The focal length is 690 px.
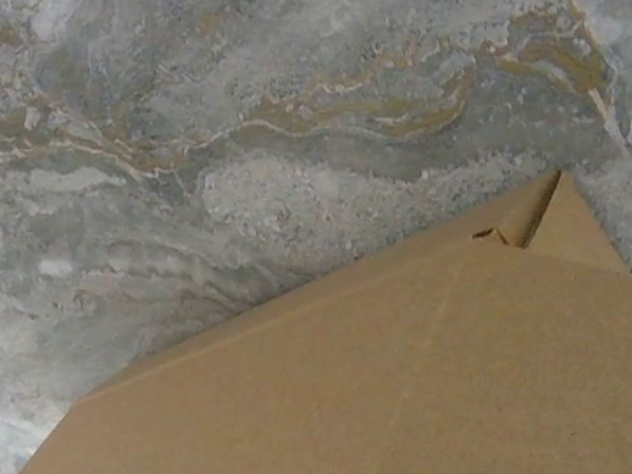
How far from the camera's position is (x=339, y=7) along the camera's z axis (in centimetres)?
23.0

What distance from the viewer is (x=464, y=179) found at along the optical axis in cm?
24.1

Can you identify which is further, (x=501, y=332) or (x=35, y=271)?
(x=35, y=271)

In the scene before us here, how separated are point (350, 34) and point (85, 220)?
0.18m

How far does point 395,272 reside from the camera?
216 millimetres

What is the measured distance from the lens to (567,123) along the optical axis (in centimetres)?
21.6

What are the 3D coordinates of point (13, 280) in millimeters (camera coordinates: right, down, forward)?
(-193, 27, 420)

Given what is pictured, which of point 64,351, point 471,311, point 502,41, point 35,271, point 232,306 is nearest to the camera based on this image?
point 471,311

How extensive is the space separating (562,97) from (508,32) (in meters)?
0.03

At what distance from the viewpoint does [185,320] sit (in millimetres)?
356

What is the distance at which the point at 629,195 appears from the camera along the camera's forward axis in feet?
0.72

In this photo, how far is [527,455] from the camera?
131mm

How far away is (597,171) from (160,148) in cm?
17.3

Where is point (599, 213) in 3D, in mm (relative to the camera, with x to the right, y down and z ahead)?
(88, -7, 226)

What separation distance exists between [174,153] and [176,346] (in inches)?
4.25

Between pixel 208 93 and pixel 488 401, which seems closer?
pixel 488 401

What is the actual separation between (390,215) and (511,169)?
0.05 meters

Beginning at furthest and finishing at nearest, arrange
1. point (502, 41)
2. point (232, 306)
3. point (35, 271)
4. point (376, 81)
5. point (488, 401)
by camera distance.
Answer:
point (35, 271) → point (232, 306) → point (376, 81) → point (502, 41) → point (488, 401)

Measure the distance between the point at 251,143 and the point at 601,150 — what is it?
0.410 feet

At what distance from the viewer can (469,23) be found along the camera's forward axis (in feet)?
0.70

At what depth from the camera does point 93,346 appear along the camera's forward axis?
0.42 metres

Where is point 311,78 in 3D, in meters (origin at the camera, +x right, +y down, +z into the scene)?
(-0.002, -0.055, 0.248)

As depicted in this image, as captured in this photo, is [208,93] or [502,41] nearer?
[502,41]
